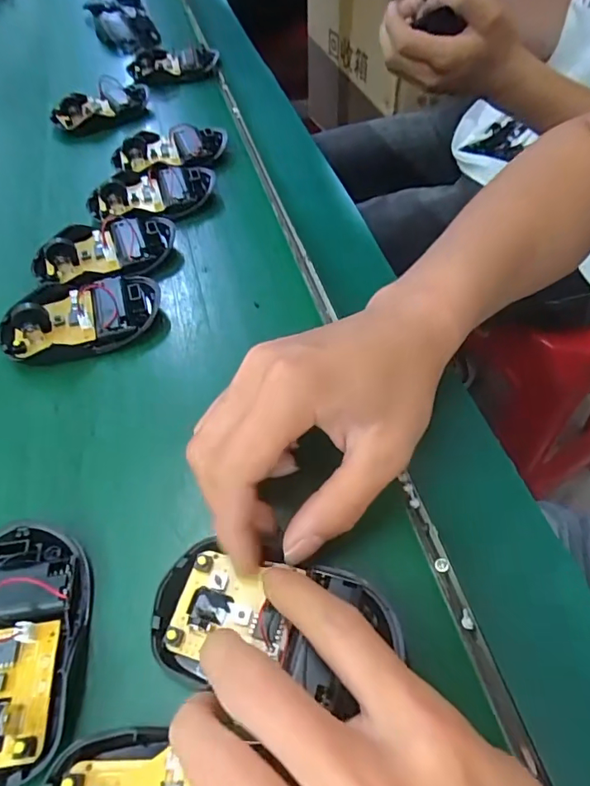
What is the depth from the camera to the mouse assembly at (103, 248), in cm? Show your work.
Edge pixels: (33, 259), (174, 242)
Real size parallel to the image plane ≈ 9.8 cm
Size in the image = sqrt((174 - 33)^2 + (259 - 242)^2) = 142 px
Focal length ≈ 510 px
Distance from the camera = focal length * real size / size in the image = 510 * 9.8 / 142 = 35.2 cm
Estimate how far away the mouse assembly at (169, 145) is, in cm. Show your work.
Edge pixels: (112, 154), (227, 141)
Real size parallel to the image plane ≈ 9.7 cm
Size in the image = sqrt((227 - 112)^2 + (154 - 141)^2) = 116 px
Distance from the camera = focal length * real size / size in the image = 510 * 9.7 / 116 = 42.6 cm
